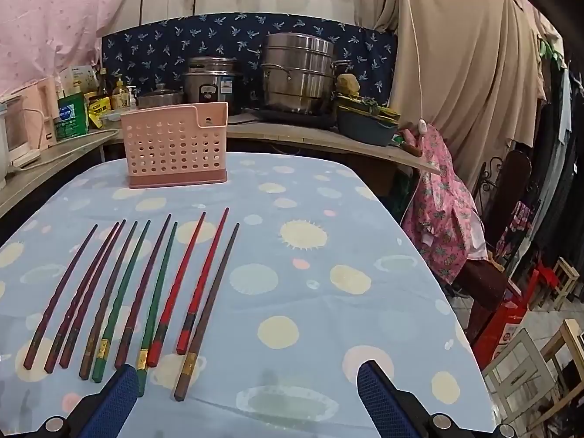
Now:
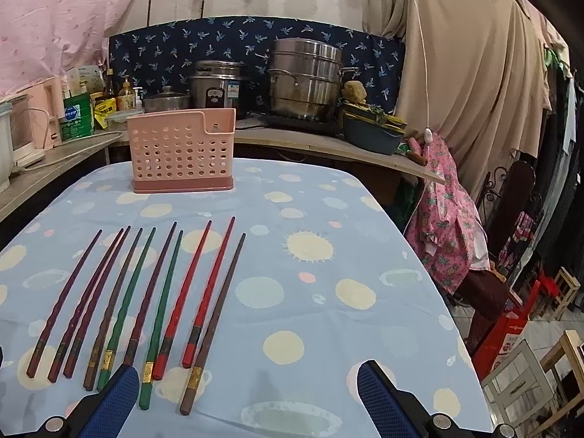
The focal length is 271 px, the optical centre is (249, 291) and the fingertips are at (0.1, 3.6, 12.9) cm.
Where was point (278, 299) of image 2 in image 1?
[272, 286]
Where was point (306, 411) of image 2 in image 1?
[302, 395]
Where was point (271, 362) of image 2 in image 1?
[266, 347]
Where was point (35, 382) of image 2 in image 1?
[32, 373]
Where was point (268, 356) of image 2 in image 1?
[262, 341]
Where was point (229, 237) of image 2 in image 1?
[223, 227]
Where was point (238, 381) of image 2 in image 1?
[233, 366]
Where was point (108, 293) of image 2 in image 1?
[104, 285]
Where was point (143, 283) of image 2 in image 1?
[138, 273]
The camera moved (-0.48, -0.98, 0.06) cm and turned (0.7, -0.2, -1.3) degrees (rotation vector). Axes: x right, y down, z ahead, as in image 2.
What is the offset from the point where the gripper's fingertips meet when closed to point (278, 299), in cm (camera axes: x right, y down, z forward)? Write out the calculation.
Match in image 1: (272, 286)
Lens distortion: small
Corrected for the turn = (272, 286) rotated by (-0.7, 0.2, 1.3) degrees = (273, 290)
Parallax in y = 290 - 299 = -9 px, too small to triangulate
Depth ≈ 26.9 cm
Right of the camera = (x - centre x) * depth / focal length = (278 - 249) * 26.9 / 271 = 2.9 cm
Down from the camera = (y - centre y) * depth / focal length = (299 - 291) * 26.9 / 271 = 0.8 cm
Offset = (right, down, depth) - fingertips = (2.9, 0.8, 26.9) - (0.1, 3.6, 12.9) = (2.8, -2.8, 14.0) cm
Between the fingers? no
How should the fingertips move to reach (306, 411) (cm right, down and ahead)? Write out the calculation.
Match in image 1: (302, 395)
Lens distortion: too large to triangulate
Depth ≈ 18.7 cm
Right of the camera ≈ 4.3 cm
Down from the camera ≈ 9.1 cm
Offset = (right, down, depth) - fingertips = (4.3, 9.1, 18.7) - (0.1, 3.6, 12.9) = (4.2, 5.5, 5.8) cm
Between the fingers? no
